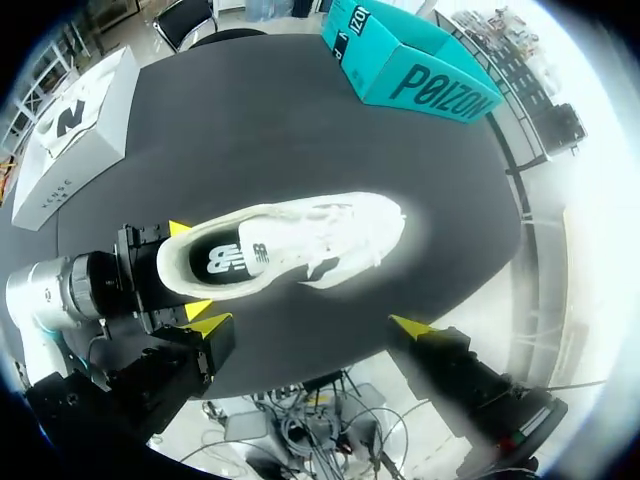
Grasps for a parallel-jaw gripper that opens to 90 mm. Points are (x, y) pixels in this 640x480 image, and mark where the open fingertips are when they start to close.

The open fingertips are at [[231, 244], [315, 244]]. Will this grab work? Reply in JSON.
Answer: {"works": false, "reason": "too_narrow"}

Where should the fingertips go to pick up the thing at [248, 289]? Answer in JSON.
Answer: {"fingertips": [[279, 200], [289, 279]]}

